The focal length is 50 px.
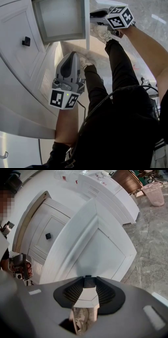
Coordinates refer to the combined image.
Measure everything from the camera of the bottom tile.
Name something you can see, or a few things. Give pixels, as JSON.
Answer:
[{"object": "drawer knob", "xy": [87, 281]}]

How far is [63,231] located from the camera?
0.288 ft

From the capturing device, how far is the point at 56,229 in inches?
10.19

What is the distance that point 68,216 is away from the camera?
0.245 meters

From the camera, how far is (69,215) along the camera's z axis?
244 millimetres

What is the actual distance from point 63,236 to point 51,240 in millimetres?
241

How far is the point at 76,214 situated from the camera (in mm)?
83

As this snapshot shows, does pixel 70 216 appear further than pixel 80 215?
Yes

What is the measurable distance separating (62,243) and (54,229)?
24.2 cm

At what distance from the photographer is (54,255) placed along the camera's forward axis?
97 mm

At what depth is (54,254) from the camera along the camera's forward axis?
0.315 ft

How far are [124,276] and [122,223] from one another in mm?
716

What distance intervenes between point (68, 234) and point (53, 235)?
0.785ft

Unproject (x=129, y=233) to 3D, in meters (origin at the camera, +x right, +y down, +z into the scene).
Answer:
(0.511, -0.240, 0.394)

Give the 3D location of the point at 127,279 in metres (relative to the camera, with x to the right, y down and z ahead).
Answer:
(0.298, 0.186, 0.250)

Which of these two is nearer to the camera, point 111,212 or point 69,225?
point 69,225

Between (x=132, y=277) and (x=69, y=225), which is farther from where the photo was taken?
(x=132, y=277)

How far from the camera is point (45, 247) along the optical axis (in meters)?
0.267
